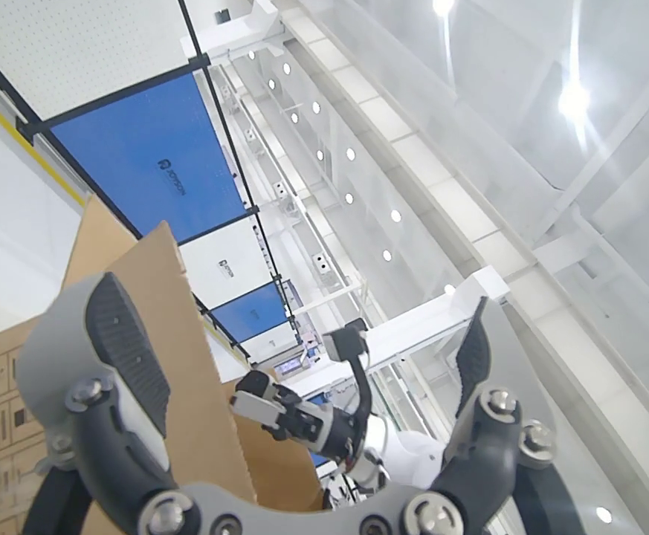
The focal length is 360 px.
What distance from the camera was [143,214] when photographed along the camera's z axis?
2831 mm

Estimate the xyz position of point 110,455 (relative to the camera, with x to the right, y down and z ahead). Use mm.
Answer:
(-45, 40, 69)

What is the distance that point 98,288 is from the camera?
3.59 inches

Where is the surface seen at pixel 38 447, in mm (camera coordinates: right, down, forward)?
(-177, 112, 198)

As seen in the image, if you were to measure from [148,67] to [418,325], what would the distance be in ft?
20.121

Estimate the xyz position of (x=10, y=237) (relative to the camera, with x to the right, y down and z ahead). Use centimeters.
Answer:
(-139.7, -13.8, 145.3)

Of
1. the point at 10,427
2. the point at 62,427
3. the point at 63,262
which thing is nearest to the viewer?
the point at 62,427

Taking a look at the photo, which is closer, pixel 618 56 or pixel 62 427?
pixel 62 427

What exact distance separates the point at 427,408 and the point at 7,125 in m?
8.162

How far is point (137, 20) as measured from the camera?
1831mm

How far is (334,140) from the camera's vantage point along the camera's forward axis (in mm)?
9244

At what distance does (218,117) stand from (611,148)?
539.4 cm

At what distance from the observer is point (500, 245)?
6.806m

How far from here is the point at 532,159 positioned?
620.2 cm

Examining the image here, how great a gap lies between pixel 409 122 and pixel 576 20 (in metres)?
3.510

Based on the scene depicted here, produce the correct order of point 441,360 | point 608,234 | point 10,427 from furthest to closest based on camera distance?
point 441,360 > point 608,234 > point 10,427

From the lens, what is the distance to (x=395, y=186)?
7983 millimetres

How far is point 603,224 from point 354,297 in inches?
199.94

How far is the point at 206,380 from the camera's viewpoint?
0.195 meters

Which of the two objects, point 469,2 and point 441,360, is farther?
point 441,360

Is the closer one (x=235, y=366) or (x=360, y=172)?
(x=235, y=366)

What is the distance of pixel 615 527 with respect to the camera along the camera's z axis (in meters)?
5.679

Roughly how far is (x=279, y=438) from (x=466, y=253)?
749.2 cm
